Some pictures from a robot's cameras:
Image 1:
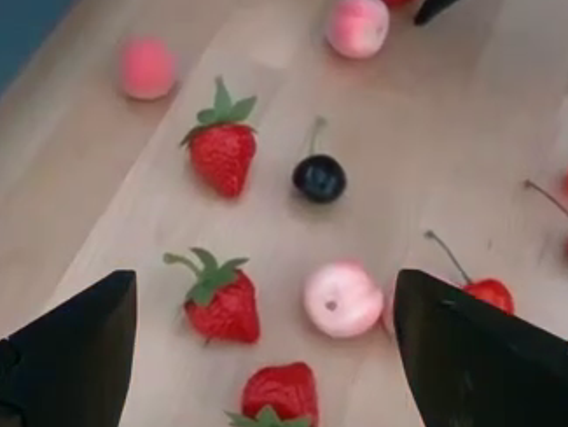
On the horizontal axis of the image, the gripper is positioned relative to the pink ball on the right.
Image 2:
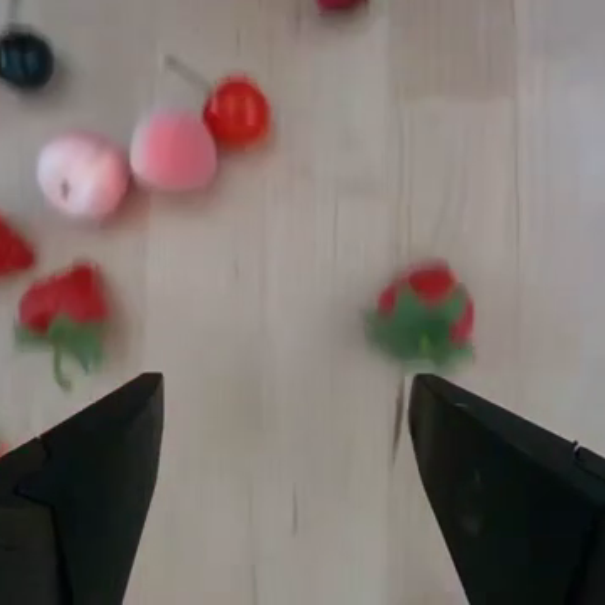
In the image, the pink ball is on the left.
